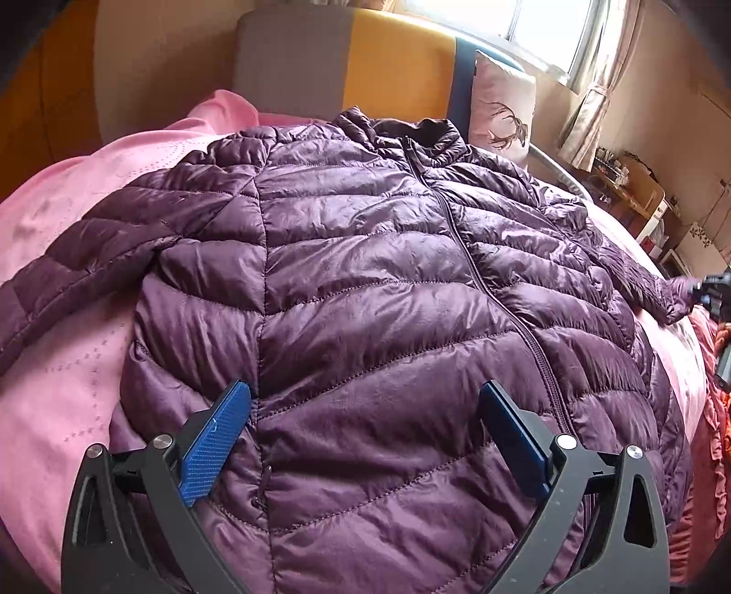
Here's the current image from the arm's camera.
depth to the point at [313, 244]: 16.3 centimeters
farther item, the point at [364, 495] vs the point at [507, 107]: the point at [507, 107]
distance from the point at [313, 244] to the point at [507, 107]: 98.2 centimeters
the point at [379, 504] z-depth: 8.5 centimeters
